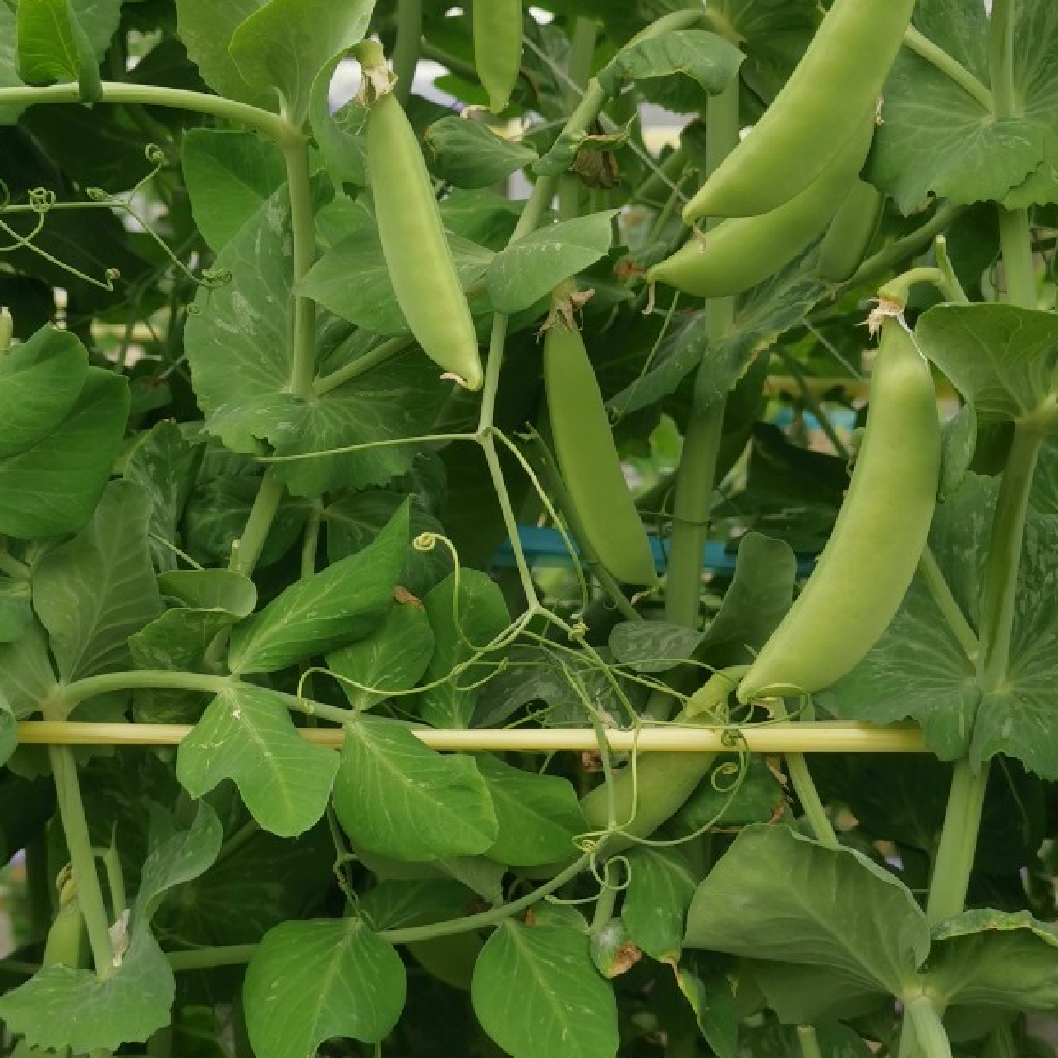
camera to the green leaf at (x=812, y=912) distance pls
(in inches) 20.3 inches
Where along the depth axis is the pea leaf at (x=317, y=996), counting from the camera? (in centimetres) 51.7 centimetres
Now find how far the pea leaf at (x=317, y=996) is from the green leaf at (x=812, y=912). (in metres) 0.097 metres
